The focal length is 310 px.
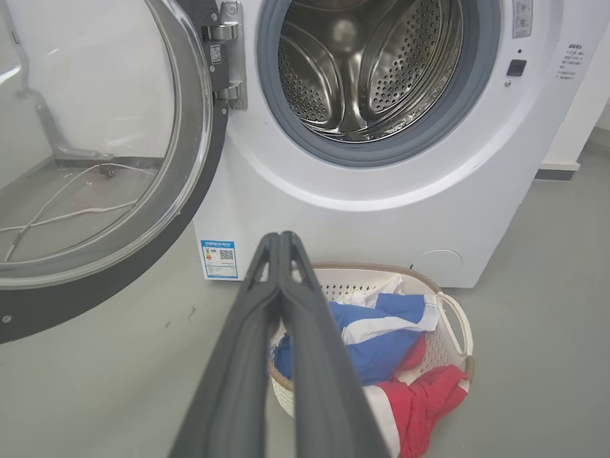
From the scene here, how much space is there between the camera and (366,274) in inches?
23.20

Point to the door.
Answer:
(49, 305)

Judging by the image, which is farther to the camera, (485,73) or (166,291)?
(166,291)

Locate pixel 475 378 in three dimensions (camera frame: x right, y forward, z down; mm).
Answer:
(314, 580, 276)

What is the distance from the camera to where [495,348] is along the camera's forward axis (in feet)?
2.07

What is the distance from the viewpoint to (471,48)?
0.44 metres

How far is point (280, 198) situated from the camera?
560 mm

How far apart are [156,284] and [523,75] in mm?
808

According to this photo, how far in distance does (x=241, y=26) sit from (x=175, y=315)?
0.56 metres

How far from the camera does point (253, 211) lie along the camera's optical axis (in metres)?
0.58

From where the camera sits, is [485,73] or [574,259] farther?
[574,259]

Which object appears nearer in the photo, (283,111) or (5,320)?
(5,320)

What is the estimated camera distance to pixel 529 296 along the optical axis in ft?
2.44

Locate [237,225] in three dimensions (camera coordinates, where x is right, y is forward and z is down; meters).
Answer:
(-0.132, 0.600, -0.006)

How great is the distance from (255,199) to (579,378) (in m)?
0.70

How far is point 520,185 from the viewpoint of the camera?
546 mm

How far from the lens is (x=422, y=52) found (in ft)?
2.45

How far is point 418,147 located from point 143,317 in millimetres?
638
